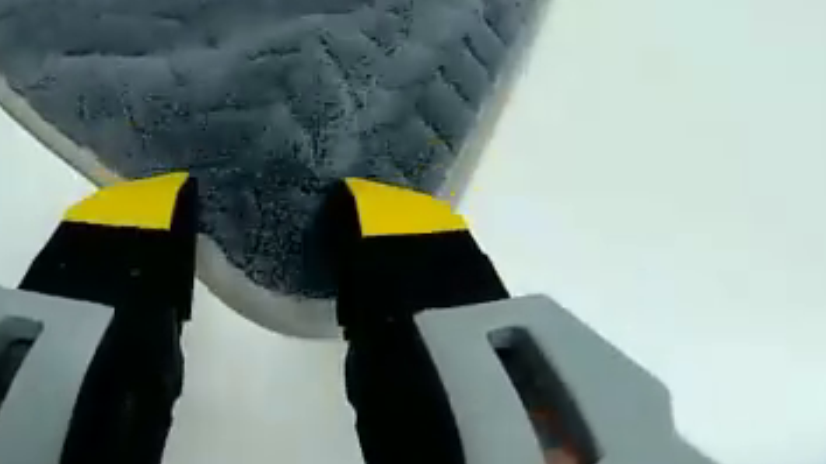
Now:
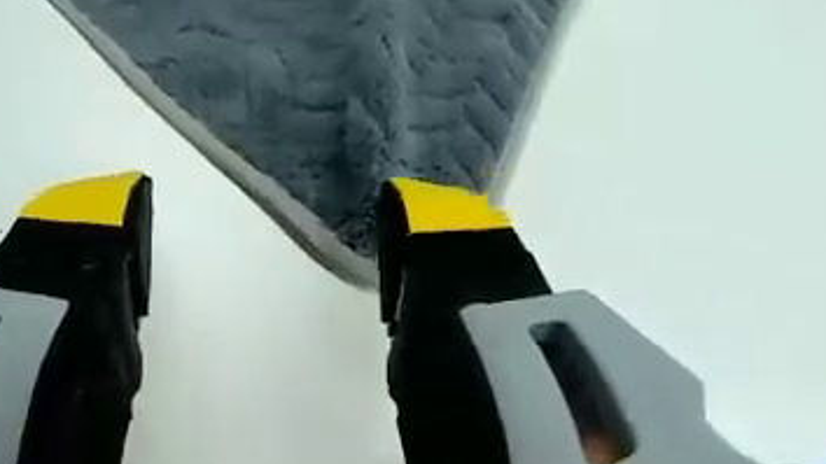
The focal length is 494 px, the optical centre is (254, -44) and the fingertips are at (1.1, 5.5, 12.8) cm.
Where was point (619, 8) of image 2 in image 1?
out of view
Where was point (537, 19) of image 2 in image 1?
out of view
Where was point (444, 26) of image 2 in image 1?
[408, 3]
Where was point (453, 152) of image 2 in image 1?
[396, 156]
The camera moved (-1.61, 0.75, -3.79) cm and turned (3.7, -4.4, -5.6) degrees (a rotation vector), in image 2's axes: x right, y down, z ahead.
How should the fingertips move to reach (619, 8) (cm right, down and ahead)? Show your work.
Same point in image 1: out of view, so can't triangulate
Depth by eye ~ 22.8 cm
Right of the camera ~ 21.1 cm
Down from the camera ~ 3.0 cm
Offset = (right, down, depth) - fingertips = (21.1, 3.0, 22.8) - (1.1, 5.5, 12.8) = (20.0, -2.5, 10.0) cm
Would the fingertips close on that exact spot? no
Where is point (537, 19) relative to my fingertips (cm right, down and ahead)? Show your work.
Same point in image 1: out of view, so can't triangulate
Depth by eye ~ 21.2 cm
Right of the camera ~ 13.9 cm
Down from the camera ~ 3.1 cm
Offset = (right, down, depth) - fingertips = (13.9, 3.1, 21.2) - (1.1, 5.5, 12.8) = (12.8, -2.4, 8.4) cm
Would the fingertips close on that exact spot? no
